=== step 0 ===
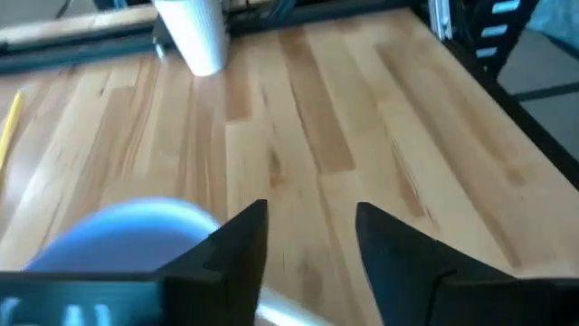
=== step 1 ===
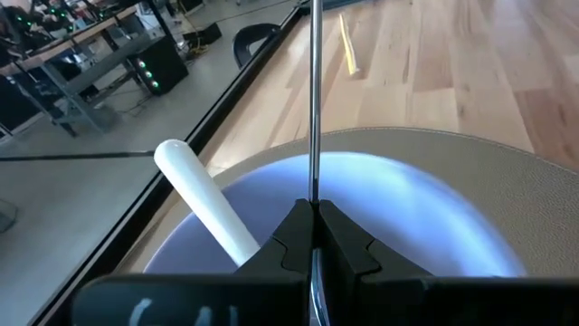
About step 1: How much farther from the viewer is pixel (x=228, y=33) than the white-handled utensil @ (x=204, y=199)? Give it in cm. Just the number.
421.7
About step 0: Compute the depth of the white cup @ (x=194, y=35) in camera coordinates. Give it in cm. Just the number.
38.4
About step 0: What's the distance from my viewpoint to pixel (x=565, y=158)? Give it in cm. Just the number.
28.6
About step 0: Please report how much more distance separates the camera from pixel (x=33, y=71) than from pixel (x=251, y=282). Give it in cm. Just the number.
40.3
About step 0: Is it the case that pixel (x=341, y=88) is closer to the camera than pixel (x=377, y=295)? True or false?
False.
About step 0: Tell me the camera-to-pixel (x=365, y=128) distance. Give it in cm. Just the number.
33.7
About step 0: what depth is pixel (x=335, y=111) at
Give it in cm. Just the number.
35.9
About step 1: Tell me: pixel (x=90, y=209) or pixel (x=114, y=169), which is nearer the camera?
pixel (x=90, y=209)
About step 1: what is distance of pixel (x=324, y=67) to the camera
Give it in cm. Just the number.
43.1
